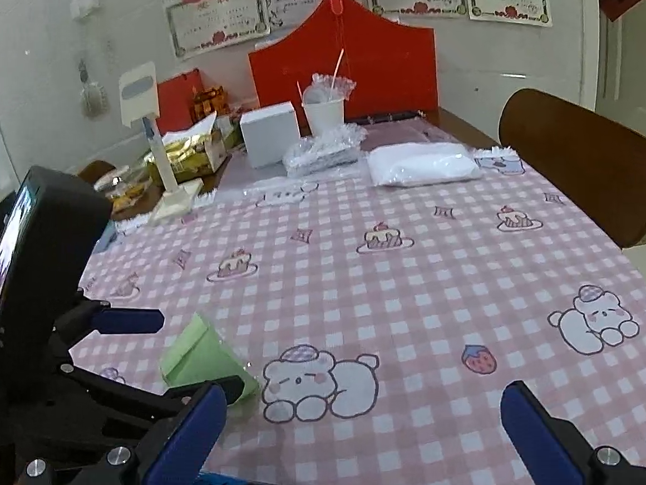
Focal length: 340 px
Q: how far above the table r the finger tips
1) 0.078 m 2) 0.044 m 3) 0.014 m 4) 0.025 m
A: 1) 0.078 m
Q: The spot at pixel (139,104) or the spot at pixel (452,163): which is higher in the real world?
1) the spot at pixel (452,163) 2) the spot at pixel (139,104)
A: 2) the spot at pixel (139,104)
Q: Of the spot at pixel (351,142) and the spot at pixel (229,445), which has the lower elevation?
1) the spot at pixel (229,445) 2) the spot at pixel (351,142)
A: 1) the spot at pixel (229,445)
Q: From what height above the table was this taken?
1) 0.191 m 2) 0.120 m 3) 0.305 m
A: 1) 0.191 m
